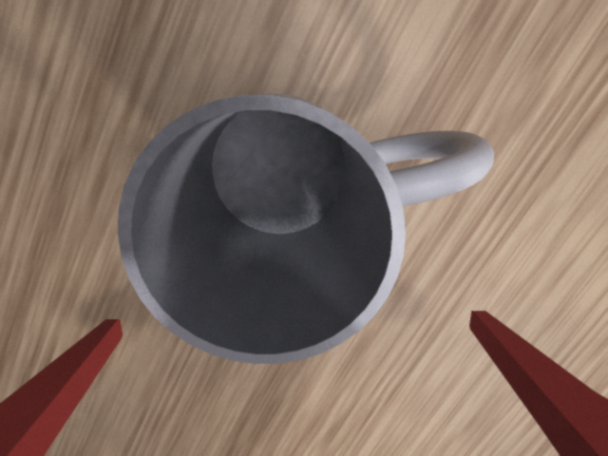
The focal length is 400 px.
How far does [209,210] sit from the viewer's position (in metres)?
0.160

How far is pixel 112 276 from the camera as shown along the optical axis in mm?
197

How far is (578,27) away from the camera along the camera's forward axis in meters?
0.165

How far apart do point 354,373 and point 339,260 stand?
113 mm

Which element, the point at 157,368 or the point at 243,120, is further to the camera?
the point at 157,368

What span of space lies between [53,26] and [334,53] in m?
0.115

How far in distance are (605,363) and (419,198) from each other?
0.659 ft

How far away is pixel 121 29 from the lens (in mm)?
162

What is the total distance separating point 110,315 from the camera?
204mm

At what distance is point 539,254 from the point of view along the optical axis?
0.198 meters

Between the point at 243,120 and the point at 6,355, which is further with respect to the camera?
the point at 6,355

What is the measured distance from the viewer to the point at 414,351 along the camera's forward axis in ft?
0.707

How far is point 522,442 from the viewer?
0.780 feet

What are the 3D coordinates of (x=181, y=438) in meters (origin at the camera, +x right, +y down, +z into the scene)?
(-0.072, 0.123, 0.232)

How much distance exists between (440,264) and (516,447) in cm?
13.5

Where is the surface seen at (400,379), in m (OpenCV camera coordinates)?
(0.054, 0.085, 0.221)
